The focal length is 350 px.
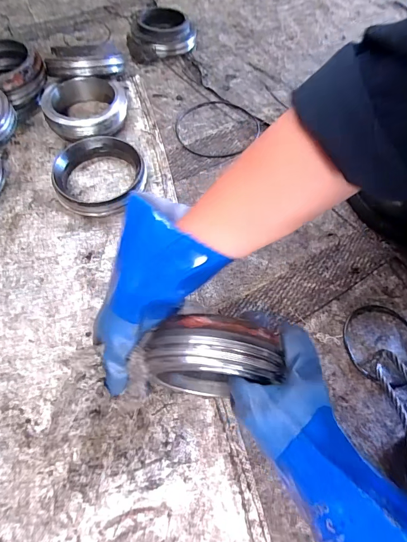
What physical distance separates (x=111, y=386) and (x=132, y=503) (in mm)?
133

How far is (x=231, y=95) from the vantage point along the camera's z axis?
73.3 cm

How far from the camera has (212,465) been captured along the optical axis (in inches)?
16.61

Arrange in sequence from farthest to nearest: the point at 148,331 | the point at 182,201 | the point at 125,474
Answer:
the point at 182,201
the point at 125,474
the point at 148,331

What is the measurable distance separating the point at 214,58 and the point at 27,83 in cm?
42.8

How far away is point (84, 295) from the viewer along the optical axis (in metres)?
0.502

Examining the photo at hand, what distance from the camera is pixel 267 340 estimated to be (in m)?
0.350

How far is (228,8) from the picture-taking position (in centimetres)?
89.9

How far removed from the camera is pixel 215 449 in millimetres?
430

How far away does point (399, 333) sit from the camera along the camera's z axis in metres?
0.517

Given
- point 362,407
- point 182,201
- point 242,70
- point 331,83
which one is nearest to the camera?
point 331,83

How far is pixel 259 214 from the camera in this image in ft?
0.939

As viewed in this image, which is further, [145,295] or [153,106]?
[153,106]

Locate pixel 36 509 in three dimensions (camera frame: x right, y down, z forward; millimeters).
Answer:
(-181, 256, 390)

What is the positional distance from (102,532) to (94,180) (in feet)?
1.618

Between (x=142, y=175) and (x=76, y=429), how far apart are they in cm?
38.0

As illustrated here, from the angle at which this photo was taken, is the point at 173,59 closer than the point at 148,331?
No

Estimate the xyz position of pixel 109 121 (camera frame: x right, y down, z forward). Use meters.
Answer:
(-0.171, -0.272, 0.604)

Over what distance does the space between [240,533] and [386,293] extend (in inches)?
14.74

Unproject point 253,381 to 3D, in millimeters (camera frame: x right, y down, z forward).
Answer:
(46, 102, 337)

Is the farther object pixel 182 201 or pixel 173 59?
pixel 173 59

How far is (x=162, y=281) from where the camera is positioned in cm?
33.1

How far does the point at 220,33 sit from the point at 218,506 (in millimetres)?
967
